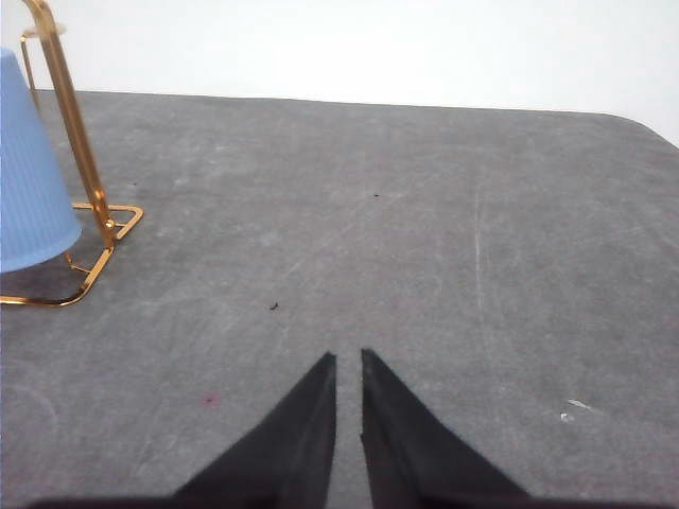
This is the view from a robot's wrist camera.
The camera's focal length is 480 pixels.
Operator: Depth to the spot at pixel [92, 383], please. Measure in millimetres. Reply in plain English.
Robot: The depth is 256 millimeters.
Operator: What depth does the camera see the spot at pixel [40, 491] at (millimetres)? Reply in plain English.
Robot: Around 206 millimeters.
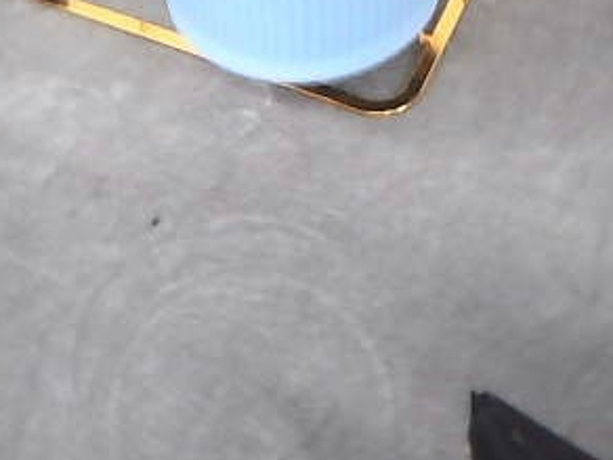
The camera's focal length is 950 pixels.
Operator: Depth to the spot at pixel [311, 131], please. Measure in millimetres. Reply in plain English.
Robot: The depth is 312 millimeters.
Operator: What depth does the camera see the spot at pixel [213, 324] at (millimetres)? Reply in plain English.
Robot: Around 281 millimeters.
